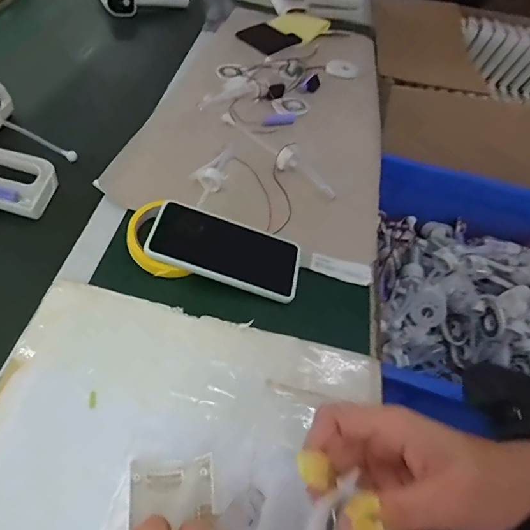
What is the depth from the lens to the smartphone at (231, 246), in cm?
43.8
